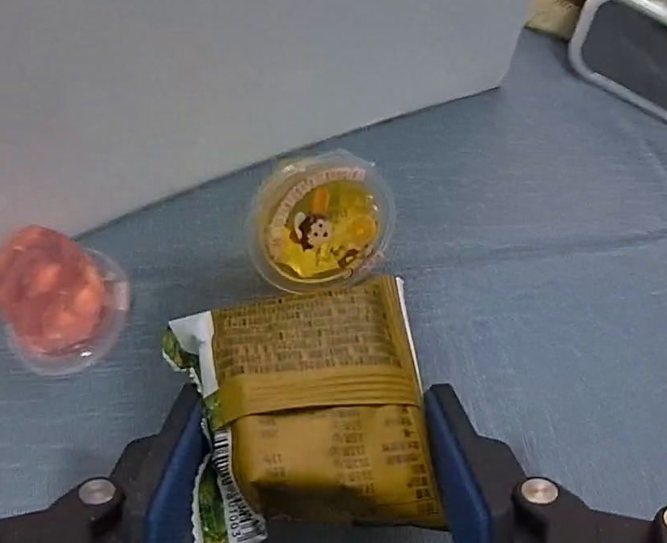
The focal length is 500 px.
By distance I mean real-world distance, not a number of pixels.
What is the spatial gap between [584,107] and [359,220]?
191 millimetres

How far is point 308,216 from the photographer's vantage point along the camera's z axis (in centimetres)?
14.7

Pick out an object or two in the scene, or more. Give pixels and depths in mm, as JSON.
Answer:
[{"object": "grey board", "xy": [167, 30], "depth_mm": 126}, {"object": "pink jelly cup", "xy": [58, 301], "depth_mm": 131}, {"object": "cartoon lid", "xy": [322, 225], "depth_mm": 150}, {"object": "gold snack packet", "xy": [329, 401], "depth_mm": 103}]

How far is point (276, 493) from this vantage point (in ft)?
0.31

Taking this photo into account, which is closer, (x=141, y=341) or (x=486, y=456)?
(x=486, y=456)

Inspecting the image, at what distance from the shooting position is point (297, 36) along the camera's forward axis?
0.510 feet

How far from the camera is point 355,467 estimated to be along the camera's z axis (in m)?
0.10

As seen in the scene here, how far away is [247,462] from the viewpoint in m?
0.09

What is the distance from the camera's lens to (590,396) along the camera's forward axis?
15.1 centimetres

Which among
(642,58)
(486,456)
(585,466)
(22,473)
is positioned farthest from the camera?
(642,58)

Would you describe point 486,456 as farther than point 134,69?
No

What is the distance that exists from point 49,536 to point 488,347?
0.14 meters

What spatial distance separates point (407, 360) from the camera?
11.5 centimetres

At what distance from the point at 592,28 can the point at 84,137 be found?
28.2 cm

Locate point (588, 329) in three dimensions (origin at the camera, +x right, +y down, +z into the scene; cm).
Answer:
(9.5, 2.2, 16.7)

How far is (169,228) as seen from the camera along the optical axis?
17.3 cm

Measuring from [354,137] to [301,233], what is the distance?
8.2 centimetres

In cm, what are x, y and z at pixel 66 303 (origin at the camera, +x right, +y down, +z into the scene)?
(-8.0, 1.0, 13.3)
